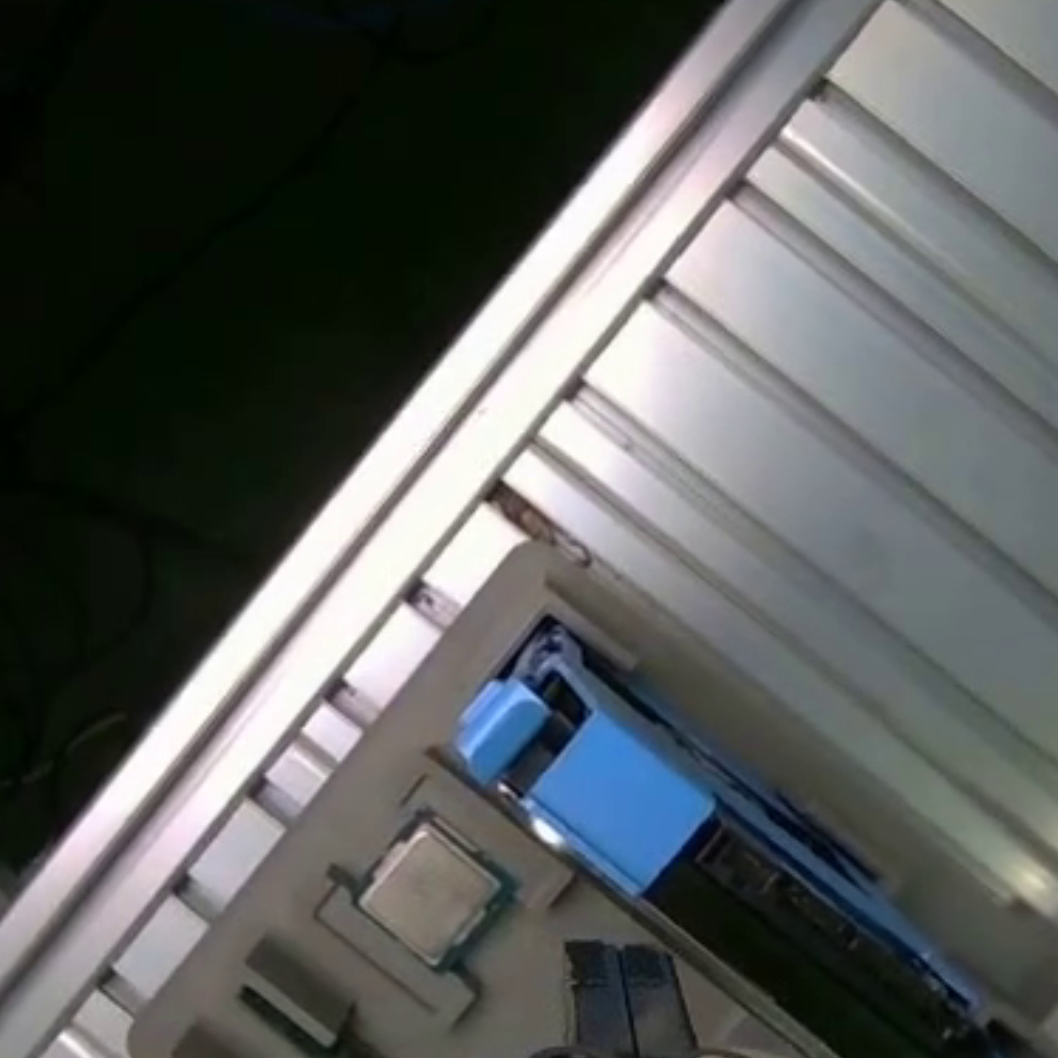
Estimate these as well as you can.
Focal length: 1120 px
Operator: I'm about to grab the small square silver processor chip at x=425, y=892. How wide is it in m? Digits only.
Robot: 0.034
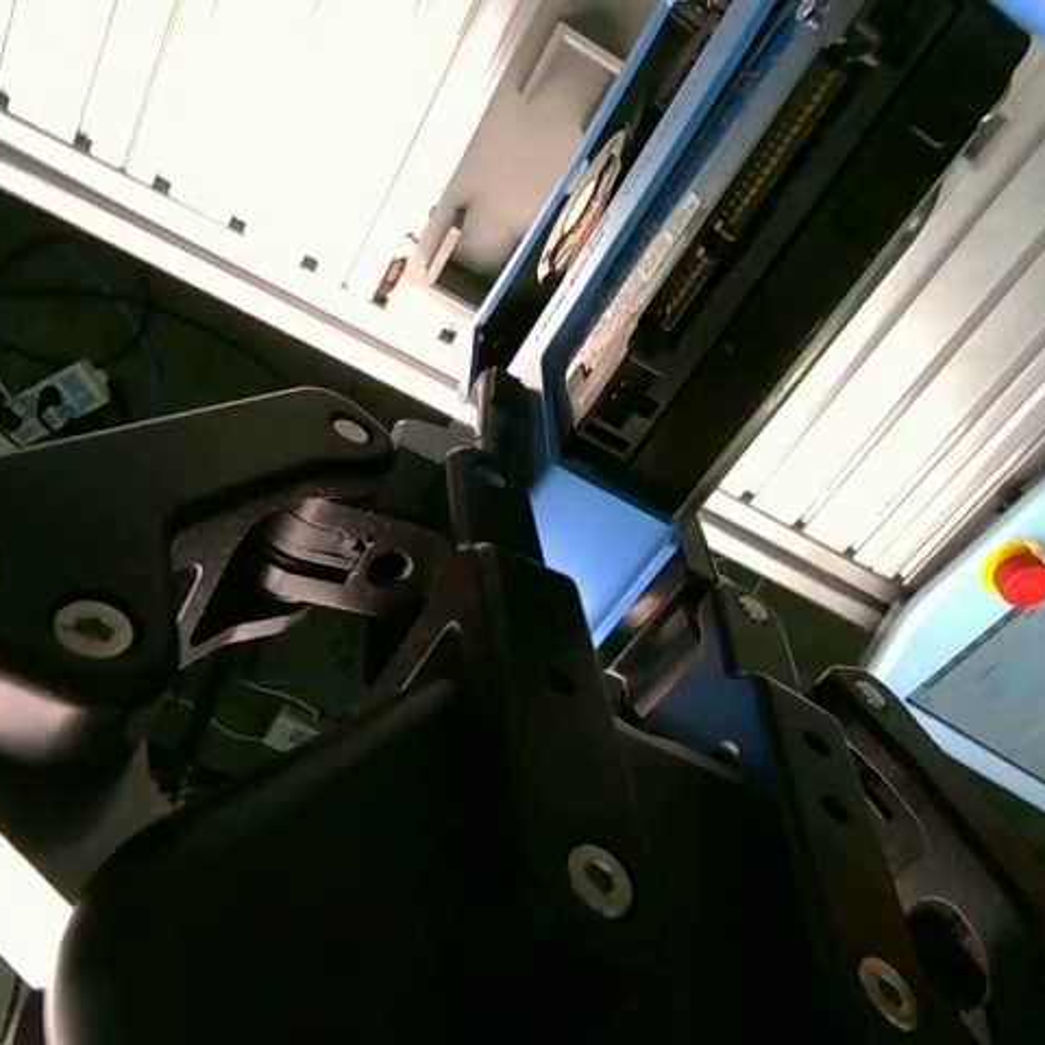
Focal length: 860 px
Operator: I'm about to grab the red button at x=1024, y=575. How wide is it in m? Digits only.
Robot: 0.030
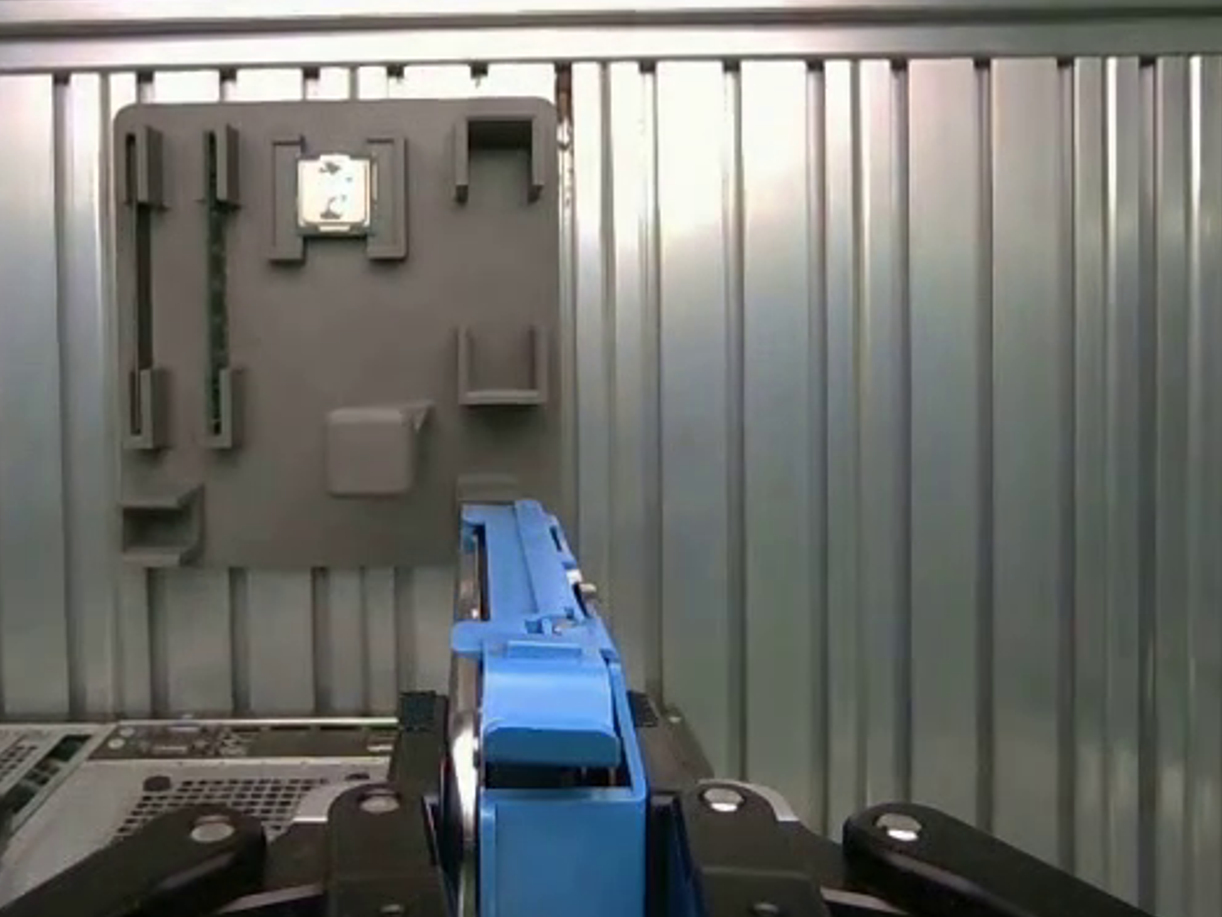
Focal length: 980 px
Operator: I'm about to grab the grey parts tray at x=338, y=269. How wide is it in m? Digits only.
Robot: 0.203
